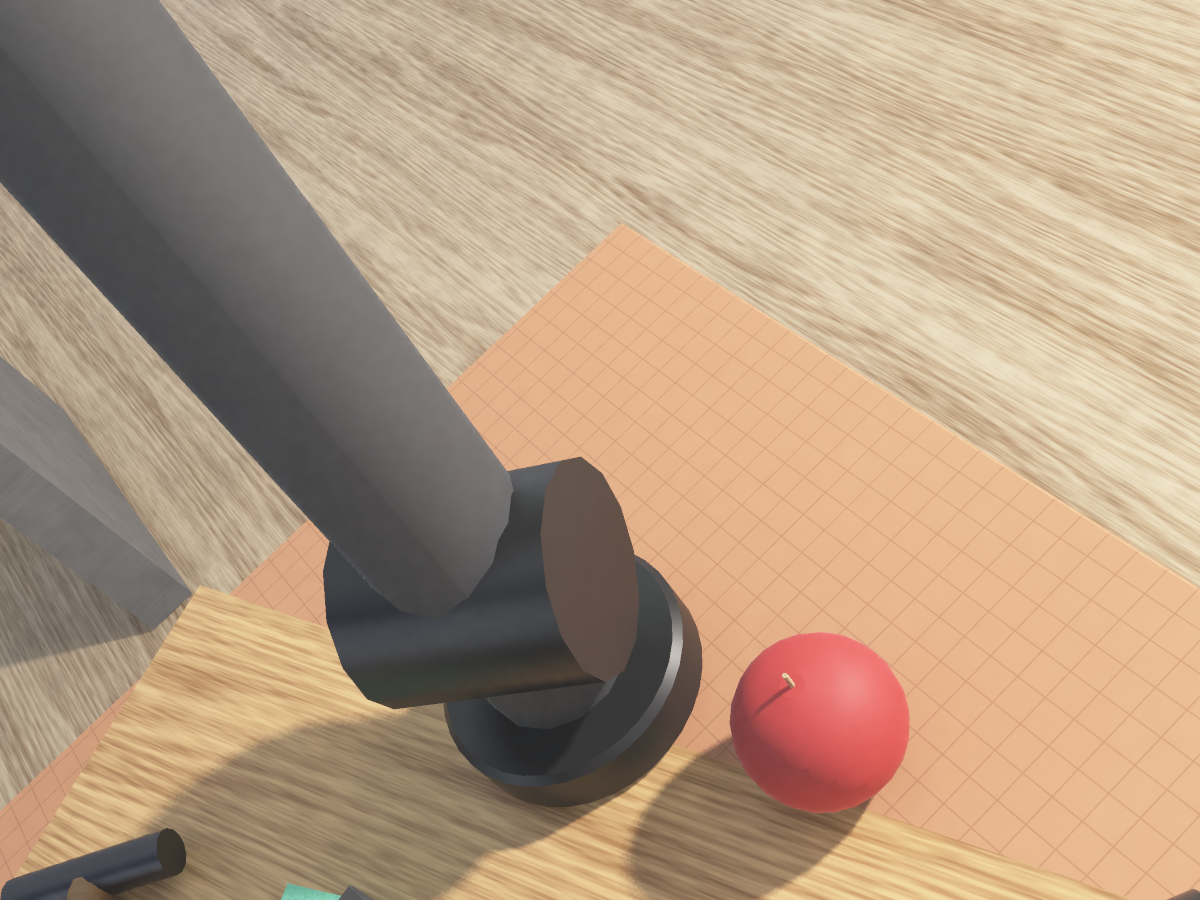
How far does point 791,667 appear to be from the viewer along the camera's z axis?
2.169 feet

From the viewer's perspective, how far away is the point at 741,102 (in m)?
1.98

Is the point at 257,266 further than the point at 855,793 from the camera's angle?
No

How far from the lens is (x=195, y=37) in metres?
2.77

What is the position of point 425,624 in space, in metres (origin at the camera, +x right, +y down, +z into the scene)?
(-0.079, 0.079, 0.671)

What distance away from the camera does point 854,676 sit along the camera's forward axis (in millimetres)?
653

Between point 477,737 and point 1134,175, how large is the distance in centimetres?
116.6

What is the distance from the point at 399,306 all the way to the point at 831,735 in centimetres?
149.0

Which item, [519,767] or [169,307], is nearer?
[169,307]

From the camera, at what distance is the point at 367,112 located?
7.753 ft

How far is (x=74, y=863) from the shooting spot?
848mm

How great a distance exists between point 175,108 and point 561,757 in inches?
14.91

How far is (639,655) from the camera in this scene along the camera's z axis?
750 millimetres

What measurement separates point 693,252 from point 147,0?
4.567 ft

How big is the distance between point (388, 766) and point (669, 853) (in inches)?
7.28

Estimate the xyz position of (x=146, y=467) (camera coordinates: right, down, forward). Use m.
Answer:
(-0.640, 0.025, 2.087)

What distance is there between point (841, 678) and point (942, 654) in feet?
0.29

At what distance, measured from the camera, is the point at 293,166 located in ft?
7.76

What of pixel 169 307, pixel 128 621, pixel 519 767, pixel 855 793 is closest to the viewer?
pixel 169 307

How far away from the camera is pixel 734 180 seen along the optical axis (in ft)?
6.22

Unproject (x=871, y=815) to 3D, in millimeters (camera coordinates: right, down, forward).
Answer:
(126, 170, 686)

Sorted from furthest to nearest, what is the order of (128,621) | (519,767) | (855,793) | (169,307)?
1. (128,621)
2. (519,767)
3. (855,793)
4. (169,307)
